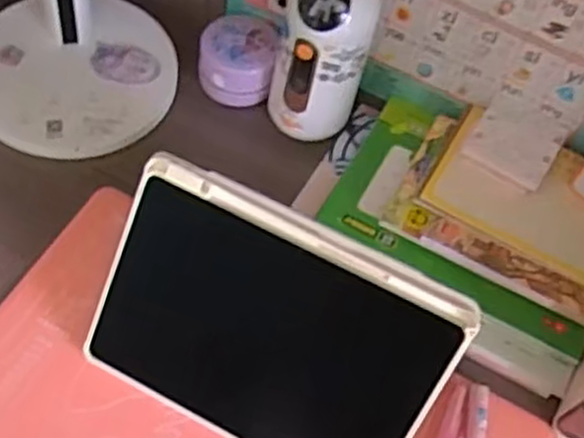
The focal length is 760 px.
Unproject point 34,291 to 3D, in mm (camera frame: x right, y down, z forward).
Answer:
(-228, 64, 650)

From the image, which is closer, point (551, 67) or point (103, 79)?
point (551, 67)

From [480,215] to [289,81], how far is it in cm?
21.4

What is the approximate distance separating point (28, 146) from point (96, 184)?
0.07 metres

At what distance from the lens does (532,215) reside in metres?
0.68

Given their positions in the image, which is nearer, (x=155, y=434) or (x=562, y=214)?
(x=155, y=434)

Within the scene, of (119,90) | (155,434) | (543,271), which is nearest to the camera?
(155,434)

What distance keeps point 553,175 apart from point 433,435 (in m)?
0.26

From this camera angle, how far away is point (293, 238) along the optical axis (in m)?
0.55

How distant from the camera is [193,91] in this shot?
78.2 centimetres

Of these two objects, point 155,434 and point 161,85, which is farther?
point 161,85

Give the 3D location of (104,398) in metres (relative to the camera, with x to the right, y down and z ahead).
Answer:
(-0.155, 0.149, 0.608)

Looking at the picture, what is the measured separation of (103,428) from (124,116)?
0.31 meters

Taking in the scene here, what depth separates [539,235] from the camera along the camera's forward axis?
0.68m

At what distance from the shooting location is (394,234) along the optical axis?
693mm

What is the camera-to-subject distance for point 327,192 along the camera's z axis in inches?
28.99

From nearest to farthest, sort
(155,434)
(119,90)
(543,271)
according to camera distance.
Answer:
(155,434) < (543,271) < (119,90)

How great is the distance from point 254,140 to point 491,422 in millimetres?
351

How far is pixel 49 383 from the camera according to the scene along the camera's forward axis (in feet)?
2.00

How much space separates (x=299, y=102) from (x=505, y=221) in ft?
0.71

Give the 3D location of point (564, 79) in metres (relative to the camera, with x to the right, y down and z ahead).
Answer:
(0.231, -0.118, 0.677)

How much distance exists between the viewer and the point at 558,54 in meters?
0.66

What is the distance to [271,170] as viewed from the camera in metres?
0.77
